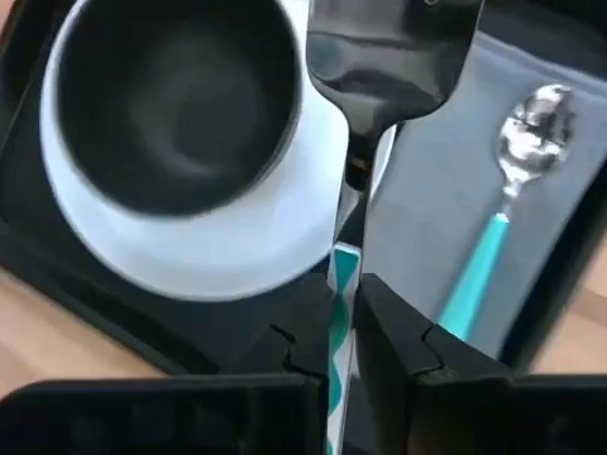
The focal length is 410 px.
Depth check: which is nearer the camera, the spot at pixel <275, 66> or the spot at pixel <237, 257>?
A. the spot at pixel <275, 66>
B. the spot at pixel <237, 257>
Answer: A
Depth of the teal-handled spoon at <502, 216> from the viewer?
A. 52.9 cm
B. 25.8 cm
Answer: B
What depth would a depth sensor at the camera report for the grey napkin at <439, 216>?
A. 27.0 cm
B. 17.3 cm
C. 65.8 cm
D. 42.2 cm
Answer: A
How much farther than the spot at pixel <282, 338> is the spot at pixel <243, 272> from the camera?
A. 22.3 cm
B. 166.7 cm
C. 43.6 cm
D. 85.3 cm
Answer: A
